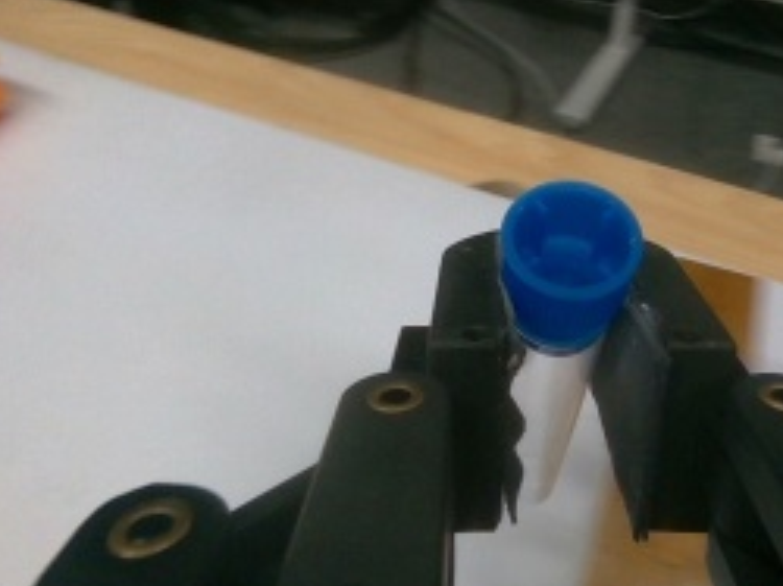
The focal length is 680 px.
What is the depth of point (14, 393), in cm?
30.6
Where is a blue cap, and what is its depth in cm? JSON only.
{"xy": [571, 233], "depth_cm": 8.7}
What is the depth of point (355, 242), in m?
0.379
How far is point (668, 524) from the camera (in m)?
0.080
